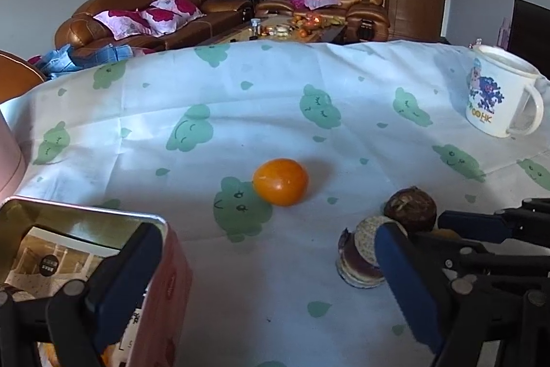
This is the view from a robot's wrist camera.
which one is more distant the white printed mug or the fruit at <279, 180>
the white printed mug
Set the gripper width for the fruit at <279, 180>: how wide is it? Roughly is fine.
40 millimeters
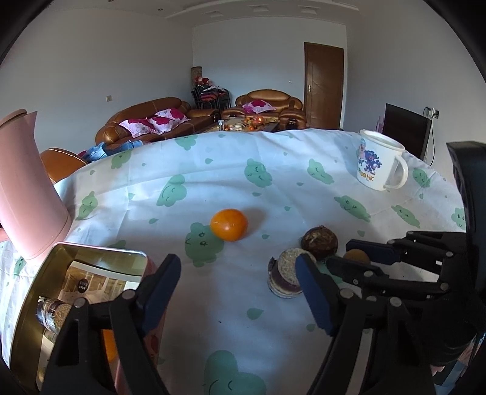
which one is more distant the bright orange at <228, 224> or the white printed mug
the white printed mug
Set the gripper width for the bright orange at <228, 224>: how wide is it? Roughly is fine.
39 millimeters
